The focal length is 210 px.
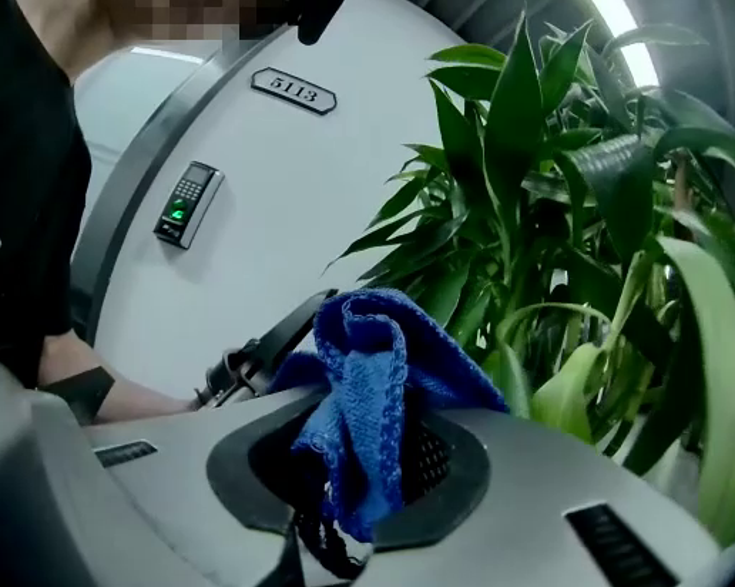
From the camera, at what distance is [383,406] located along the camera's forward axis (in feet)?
0.258

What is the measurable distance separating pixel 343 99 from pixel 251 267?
1.867ft

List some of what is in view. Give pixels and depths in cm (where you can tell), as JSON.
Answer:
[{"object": "cloth", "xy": [371, 392]}, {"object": "number plate", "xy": [292, 90], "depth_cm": 43.6}, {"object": "plant", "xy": [571, 222]}]

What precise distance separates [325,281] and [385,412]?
42.6 cm

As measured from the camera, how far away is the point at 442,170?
0.853 ft

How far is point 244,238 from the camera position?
414 mm

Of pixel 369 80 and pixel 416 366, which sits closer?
pixel 416 366

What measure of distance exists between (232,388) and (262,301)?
0.295m

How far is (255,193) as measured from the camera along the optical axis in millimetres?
420

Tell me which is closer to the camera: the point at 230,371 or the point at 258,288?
the point at 230,371

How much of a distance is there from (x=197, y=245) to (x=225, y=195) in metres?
0.127

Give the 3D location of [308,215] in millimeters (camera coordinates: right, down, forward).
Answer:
(-138, -180, 469)

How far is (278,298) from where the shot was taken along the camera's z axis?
44.3cm

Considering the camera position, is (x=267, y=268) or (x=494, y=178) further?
(x=267, y=268)

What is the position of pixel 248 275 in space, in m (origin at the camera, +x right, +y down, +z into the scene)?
(-0.252, -0.035, 0.418)

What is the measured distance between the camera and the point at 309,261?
471 mm

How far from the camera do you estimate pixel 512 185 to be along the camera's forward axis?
20.3 centimetres

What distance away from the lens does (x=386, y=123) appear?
56.0cm
